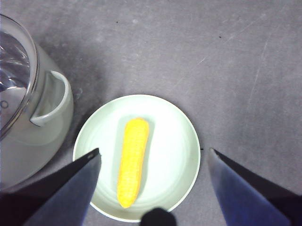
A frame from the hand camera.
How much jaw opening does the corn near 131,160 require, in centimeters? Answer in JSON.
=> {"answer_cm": 3.5}
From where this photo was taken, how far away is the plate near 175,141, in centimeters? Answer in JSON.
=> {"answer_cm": 36.3}
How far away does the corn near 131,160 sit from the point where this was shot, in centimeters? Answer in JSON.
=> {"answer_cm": 31.8}
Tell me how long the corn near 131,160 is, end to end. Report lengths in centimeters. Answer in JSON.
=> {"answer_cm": 13.6}
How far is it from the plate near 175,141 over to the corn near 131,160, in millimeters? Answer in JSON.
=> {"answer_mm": 85}
